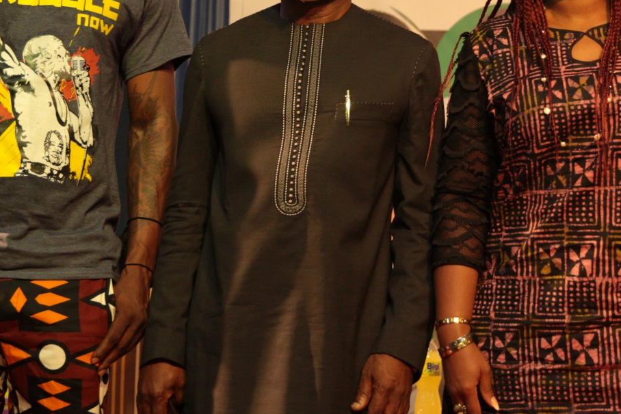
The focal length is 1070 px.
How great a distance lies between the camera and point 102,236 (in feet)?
6.76

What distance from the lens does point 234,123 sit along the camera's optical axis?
206 centimetres

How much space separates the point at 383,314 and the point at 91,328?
1.71 feet

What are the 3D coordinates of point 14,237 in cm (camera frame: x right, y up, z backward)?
(-53, -5, -201)

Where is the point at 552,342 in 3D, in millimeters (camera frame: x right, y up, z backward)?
(420, -237, -1858)

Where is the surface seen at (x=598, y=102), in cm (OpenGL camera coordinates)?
(51, 18, -186)

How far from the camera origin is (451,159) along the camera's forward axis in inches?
78.6

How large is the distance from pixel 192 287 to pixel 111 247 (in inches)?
6.6

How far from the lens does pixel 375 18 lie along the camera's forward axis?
2.15m

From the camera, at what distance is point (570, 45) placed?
1.94 m

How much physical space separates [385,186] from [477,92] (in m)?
0.25

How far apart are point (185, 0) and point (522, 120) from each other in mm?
2297

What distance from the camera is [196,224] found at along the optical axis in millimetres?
2081

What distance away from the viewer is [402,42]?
2.11 m

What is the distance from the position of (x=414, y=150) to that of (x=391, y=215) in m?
0.14

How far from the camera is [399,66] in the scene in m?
2.06

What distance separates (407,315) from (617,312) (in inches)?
14.8

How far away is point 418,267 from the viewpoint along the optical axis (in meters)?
1.99
